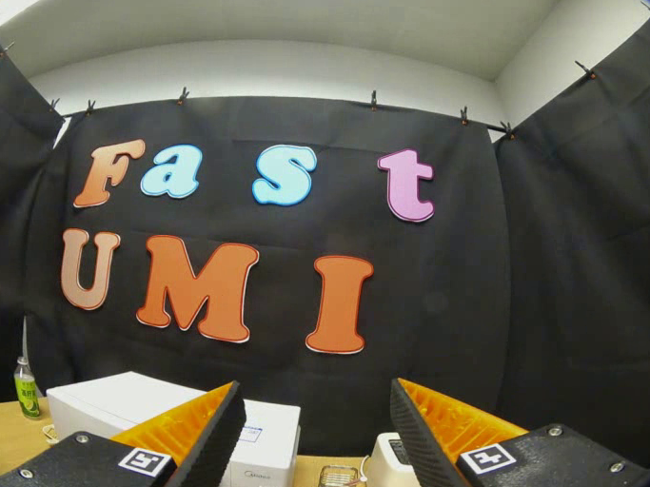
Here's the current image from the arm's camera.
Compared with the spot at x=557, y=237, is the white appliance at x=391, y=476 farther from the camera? no
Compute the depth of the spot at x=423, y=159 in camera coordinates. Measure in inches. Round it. 37 in
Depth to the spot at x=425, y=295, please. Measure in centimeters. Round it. 81 cm
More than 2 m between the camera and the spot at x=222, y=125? no
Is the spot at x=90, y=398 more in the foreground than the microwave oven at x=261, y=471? no
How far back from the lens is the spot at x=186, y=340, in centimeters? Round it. 74 cm
